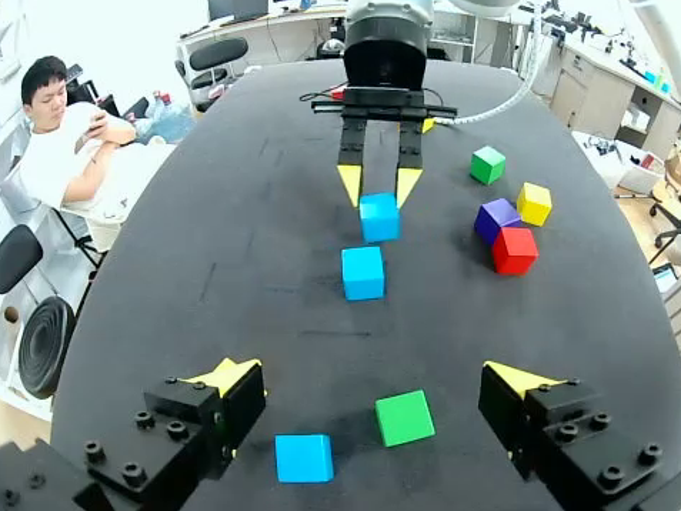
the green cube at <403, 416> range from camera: 157 mm
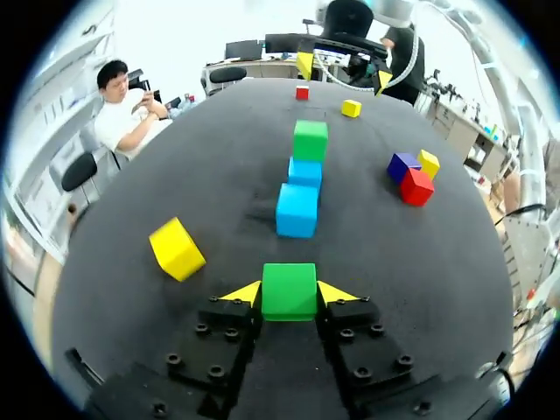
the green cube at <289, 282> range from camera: 97 mm
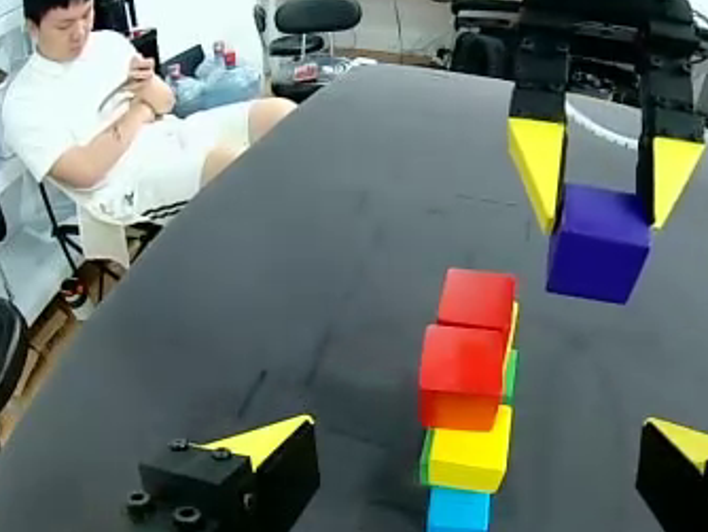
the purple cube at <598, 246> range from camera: 127 mm
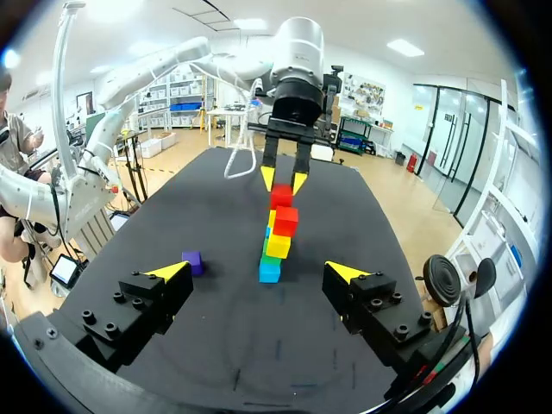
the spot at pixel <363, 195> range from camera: 553 mm
